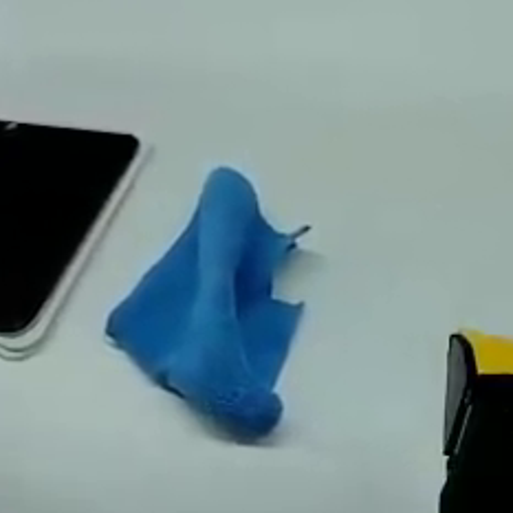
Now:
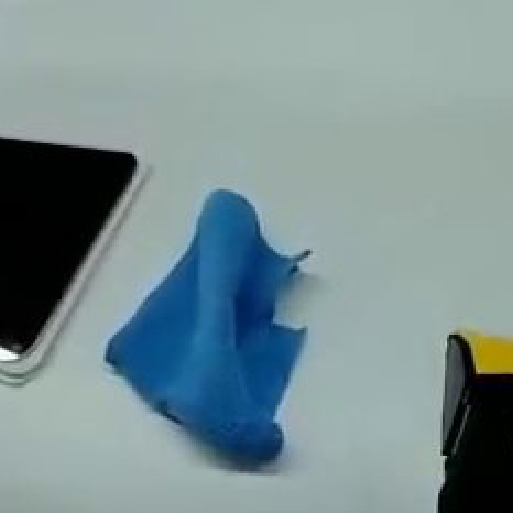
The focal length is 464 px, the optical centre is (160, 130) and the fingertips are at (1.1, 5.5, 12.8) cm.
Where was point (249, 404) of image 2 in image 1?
[249, 375]
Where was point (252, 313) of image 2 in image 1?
[250, 287]
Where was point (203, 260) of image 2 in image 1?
[204, 234]
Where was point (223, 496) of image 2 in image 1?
[223, 473]
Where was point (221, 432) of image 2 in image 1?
[221, 403]
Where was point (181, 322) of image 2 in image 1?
[181, 295]
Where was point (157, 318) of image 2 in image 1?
[157, 291]
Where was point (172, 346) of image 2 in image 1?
[173, 319]
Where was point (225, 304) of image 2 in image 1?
[225, 275]
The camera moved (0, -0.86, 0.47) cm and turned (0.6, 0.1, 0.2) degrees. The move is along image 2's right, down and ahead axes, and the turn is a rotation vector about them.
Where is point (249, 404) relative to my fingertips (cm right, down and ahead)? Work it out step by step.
Same point in image 1: (249, 375)
Lens distortion: too large to triangulate
Estimated depth ≈ 14.6 cm
Right of the camera ≈ 3.3 cm
Down from the camera ≈ 10.0 cm
From the fingertips = (right, down, depth) − fingertips = (3.3, 10.0, 14.6) − (1.1, 5.5, 12.8) = (2.2, 4.5, 1.8) cm
If I closed now, would that point be between the fingertips? no
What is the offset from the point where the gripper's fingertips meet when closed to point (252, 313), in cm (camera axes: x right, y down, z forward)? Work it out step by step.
Same point in image 1: (250, 287)
Lens distortion: too large to triangulate
Estimated depth ≈ 18.9 cm
Right of the camera ≈ 4.0 cm
Down from the camera ≈ 8.0 cm
From the fingertips = (right, down, depth) − fingertips = (4.0, 8.0, 18.9) − (1.1, 5.5, 12.8) = (2.9, 2.5, 6.1) cm
If I closed now, would that point be between the fingertips? no
